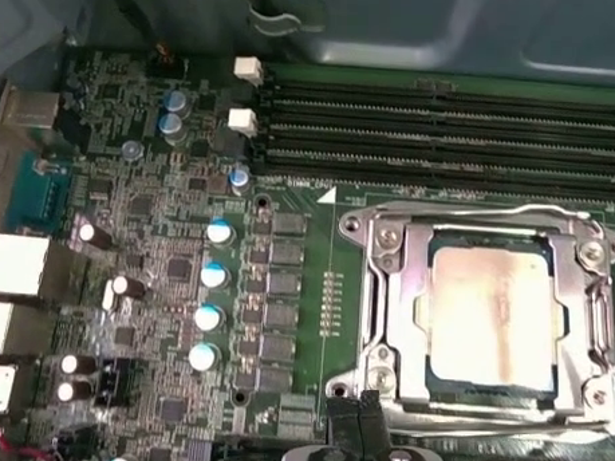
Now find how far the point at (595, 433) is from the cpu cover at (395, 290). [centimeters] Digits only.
7.7
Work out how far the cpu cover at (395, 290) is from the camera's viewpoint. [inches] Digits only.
6.9
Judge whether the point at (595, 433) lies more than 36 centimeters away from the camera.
No.
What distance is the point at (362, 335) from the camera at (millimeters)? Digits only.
173
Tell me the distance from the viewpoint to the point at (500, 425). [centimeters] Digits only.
16.8
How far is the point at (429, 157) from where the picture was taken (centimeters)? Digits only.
19.0
